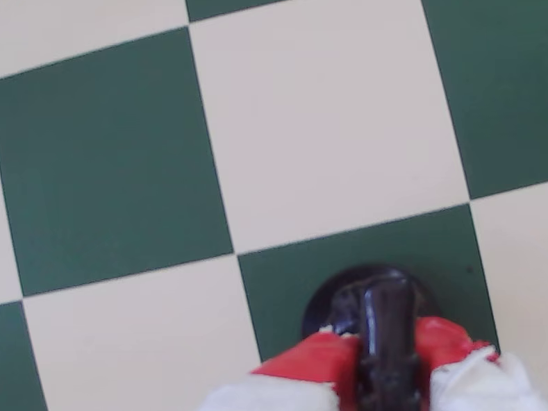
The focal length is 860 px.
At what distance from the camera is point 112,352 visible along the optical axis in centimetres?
13.4

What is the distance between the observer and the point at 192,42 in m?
0.135

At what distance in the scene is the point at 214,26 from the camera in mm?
135

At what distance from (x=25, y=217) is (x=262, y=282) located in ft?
0.134

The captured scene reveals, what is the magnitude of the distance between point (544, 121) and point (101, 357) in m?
0.080

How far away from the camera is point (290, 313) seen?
0.131 m

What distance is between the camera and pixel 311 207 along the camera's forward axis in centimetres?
13.2

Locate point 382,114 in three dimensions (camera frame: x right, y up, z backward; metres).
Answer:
(0.017, 0.014, -0.131)

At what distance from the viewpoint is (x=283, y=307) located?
131mm

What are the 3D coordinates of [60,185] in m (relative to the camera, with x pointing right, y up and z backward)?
(-0.035, 0.003, -0.136)

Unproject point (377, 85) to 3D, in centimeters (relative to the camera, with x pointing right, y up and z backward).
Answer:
(1.6, 1.9, -13.2)

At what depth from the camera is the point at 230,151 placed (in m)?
0.133

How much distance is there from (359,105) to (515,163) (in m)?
0.026

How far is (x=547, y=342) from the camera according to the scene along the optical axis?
0.127m

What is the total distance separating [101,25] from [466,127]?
0.201 feet

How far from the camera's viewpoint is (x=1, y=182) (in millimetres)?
137

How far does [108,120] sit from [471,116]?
0.058 metres
